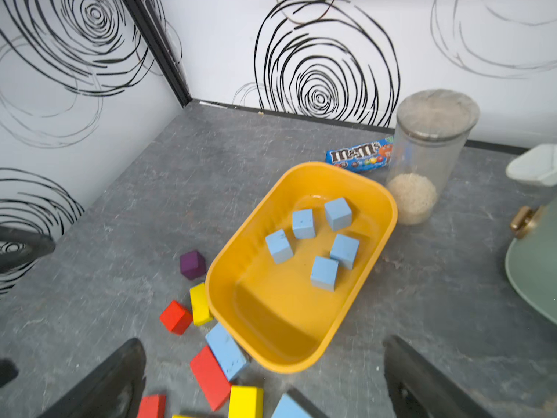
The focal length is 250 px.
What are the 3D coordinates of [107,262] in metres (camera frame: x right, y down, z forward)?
(-0.320, 0.092, 0.439)

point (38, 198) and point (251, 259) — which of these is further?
point (38, 198)

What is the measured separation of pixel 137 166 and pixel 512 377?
0.70 meters

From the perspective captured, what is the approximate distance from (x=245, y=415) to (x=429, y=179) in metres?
0.31

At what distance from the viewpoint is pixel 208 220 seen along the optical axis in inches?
17.39

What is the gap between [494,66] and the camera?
14.29 inches

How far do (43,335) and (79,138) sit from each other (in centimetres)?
39.2

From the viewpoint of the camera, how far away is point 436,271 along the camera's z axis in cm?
32.1

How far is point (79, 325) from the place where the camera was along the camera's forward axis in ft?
1.25

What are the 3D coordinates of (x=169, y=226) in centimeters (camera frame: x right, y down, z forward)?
(-20.9, 3.0, 45.5)

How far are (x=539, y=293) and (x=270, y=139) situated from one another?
43.9 centimetres

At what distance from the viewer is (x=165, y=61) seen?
64.7 cm

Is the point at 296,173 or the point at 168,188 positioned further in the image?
the point at 168,188

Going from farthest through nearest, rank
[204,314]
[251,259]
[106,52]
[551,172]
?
[106,52] > [251,259] > [204,314] > [551,172]

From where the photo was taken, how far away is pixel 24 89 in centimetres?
44.7

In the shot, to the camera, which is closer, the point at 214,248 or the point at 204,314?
the point at 204,314

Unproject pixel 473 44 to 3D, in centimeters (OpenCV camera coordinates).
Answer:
(26.8, -21.1, 35.7)

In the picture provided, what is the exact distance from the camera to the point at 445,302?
0.30 m

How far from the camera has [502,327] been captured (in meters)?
0.28

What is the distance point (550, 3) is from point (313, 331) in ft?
1.46

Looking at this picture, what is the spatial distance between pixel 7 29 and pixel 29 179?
0.26m

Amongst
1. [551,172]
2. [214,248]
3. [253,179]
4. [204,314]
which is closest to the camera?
[551,172]

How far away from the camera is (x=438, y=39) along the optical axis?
1.219 feet
